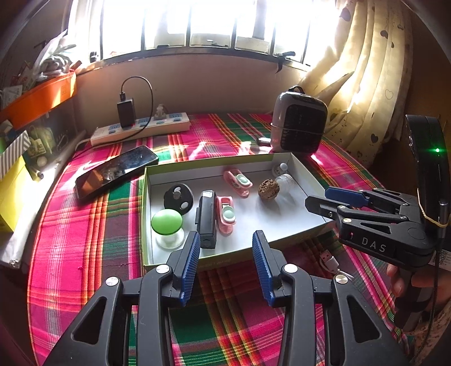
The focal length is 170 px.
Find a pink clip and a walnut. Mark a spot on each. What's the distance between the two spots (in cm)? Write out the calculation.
Pink clip: at (234, 177), depth: about 24.5 cm
Walnut: at (268, 189), depth: about 22.8 cm
Gap across the image: about 4.9 cm
Depth gap = 24.5 - 22.8 = 1.7 cm
Distance = sqrt(gap across the image^2 + depth gap^2) = sqrt(4.9^2 + 1.7^2) = 5.2 cm
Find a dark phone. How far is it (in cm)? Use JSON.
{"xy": [108, 174], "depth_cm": 24.3}
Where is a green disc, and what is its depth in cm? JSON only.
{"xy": [166, 221], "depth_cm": 16.8}
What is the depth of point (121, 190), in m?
0.23
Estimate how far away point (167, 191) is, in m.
0.22
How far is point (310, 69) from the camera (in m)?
0.44
